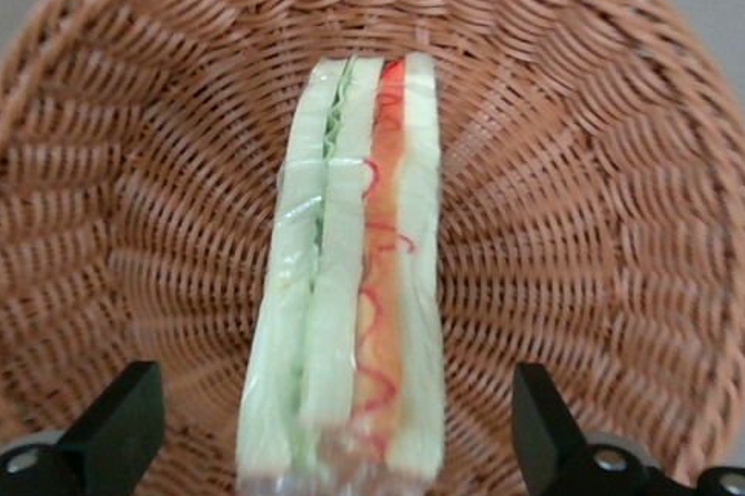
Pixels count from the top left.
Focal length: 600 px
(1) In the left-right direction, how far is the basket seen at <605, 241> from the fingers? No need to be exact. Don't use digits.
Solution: four inches right
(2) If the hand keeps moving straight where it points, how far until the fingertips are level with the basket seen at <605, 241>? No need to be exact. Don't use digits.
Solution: three inches
